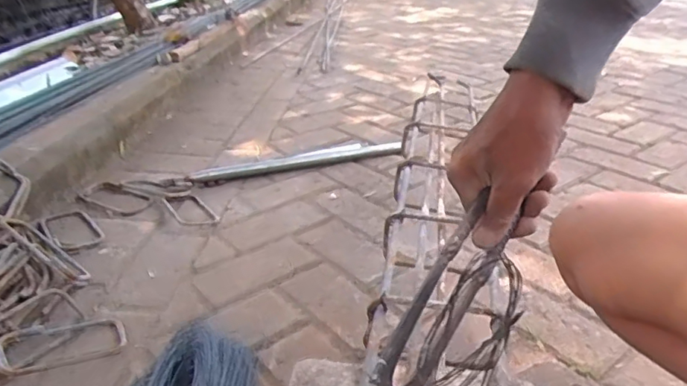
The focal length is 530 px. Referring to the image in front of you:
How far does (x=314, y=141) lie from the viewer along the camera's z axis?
1299 mm

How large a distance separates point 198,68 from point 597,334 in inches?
49.24

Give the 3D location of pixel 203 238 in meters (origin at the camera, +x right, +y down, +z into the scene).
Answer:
(-0.239, 0.078, 0.906)

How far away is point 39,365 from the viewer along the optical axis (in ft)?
2.050

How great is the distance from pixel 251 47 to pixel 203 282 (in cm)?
139.5

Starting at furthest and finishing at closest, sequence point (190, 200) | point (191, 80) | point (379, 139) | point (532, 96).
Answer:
point (191, 80) → point (379, 139) → point (190, 200) → point (532, 96)

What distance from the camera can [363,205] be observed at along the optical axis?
1.031 m

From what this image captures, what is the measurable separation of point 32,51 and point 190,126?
0.522 m

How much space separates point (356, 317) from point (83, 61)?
4.120ft

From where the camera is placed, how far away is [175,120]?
1.332 meters

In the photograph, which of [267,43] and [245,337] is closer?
[245,337]

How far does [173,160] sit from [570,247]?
0.870 metres

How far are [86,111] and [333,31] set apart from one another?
1.617 m

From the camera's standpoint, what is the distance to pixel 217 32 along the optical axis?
1.857 meters

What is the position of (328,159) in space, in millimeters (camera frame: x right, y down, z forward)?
(-34, -74, 1181)

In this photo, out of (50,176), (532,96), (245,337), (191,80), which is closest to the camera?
(532,96)

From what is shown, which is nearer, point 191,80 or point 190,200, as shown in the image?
point 190,200

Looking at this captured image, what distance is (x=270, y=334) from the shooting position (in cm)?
71.1

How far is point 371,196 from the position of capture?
1.065 metres

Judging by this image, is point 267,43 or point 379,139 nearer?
point 379,139

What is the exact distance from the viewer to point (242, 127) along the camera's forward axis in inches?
52.83

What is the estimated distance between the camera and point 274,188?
3.563 ft

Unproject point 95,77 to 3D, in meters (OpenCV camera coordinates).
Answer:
(-0.578, -0.269, 1.235)
